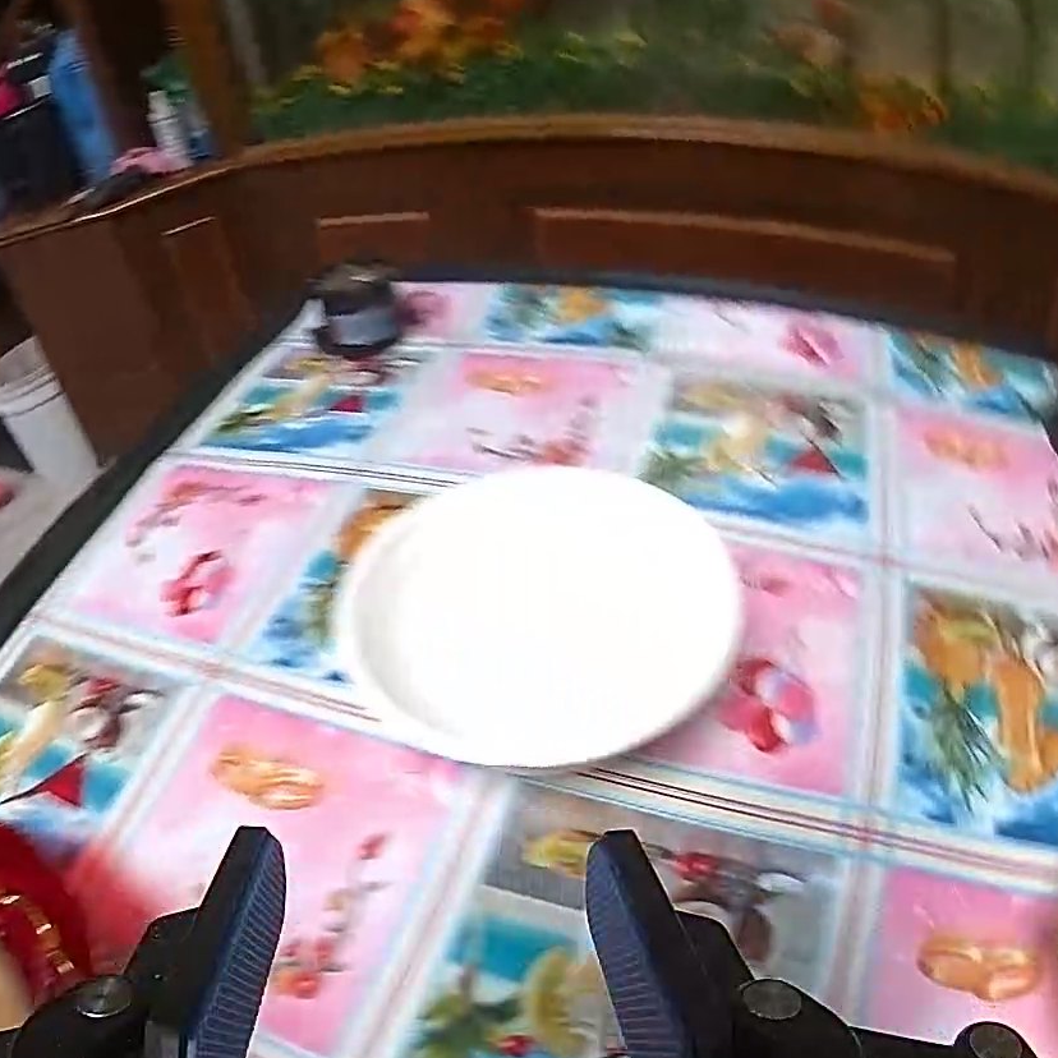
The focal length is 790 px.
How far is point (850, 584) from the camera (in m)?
0.328
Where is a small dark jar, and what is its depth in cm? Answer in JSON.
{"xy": [362, 309], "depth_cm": 51.0}
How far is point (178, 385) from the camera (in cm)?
150.6
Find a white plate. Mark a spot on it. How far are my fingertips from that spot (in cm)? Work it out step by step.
Where the fingertips would meet: pixel (437, 857), depth ≈ 12.9 cm
White plate: pixel (541, 616), depth ≈ 34.6 cm
Forward = object depth - fingertip depth = 34.6 - 12.9 = 21.7 cm
Right of the fingertips ≈ 4.8 cm
Down from the fingertips ≈ -4.7 cm
Total distance = sqrt(forward^2 + right^2 + down^2) = sqrt(21.7^2 + 4.8^2 + (-4.7)^2) = 22.7 cm
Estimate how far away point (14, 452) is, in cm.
201.9
